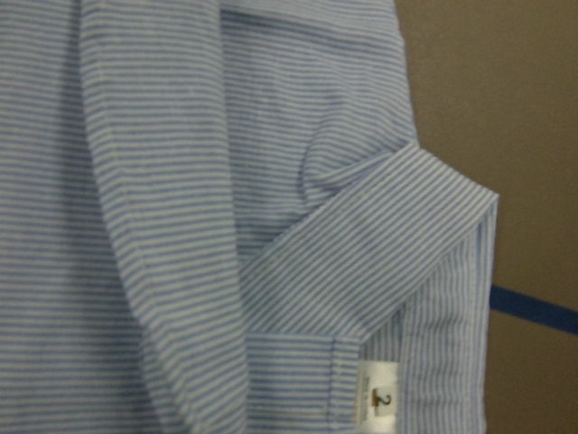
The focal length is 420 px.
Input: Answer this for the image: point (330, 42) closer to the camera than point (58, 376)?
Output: No
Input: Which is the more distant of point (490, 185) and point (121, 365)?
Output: Point (490, 185)
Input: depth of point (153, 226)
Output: ~4.9 inches
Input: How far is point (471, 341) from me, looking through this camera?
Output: ~6.1 inches
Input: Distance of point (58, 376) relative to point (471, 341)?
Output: ~5.6 inches
